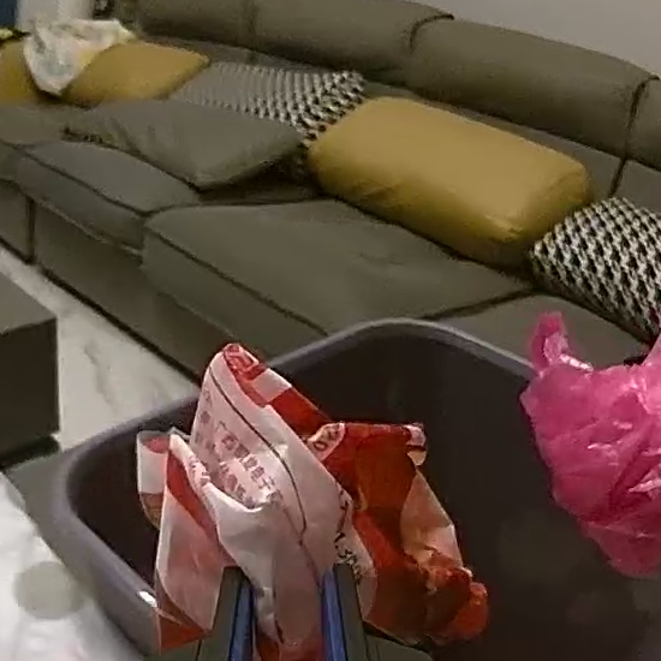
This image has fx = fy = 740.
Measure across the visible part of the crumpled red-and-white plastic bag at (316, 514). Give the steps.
True size ≈ 6.4 cm
Opposite edges: (158, 625), (425, 438)
Apparent size = sqrt((425 - 158)^2 + (625 - 438)^2) = 326 px
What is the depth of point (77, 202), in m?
1.657
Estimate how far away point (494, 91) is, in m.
1.640
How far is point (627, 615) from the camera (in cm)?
32.0
